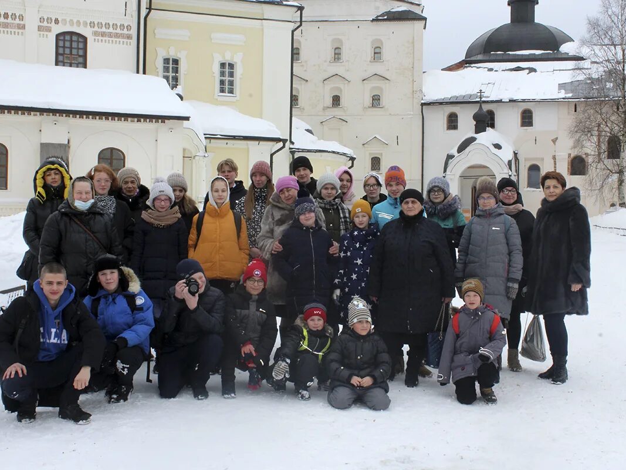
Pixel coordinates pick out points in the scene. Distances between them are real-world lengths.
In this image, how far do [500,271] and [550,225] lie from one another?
0.72 m

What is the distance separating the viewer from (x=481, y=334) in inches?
231

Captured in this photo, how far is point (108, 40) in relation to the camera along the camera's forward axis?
2127 cm

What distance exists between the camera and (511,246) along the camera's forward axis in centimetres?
637

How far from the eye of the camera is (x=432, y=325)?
20.5 ft

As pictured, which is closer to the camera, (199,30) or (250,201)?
(250,201)

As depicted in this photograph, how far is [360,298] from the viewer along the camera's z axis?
6.22m

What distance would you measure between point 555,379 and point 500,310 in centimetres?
81

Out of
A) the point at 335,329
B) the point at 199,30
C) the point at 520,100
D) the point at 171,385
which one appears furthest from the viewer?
the point at 520,100

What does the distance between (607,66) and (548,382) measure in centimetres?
3058

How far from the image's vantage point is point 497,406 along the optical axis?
566 cm

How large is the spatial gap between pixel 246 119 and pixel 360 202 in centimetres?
1781

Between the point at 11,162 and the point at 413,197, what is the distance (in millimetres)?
14214

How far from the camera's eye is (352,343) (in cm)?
580

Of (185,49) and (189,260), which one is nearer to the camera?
(189,260)

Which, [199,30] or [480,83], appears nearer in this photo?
[199,30]

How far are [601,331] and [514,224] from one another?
3216mm

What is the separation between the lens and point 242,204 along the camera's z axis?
7.14 m

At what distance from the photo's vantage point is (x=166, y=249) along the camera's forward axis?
6236 millimetres

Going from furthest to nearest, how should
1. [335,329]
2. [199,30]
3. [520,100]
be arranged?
[520,100] > [199,30] > [335,329]

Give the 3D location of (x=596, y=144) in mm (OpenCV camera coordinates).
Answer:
(14410, -4600, 35500)

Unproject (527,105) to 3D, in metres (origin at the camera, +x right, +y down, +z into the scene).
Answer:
(11.94, -7.21, 39.07)

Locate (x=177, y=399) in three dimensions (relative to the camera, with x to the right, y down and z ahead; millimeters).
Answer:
(-1080, 1308, 5631)
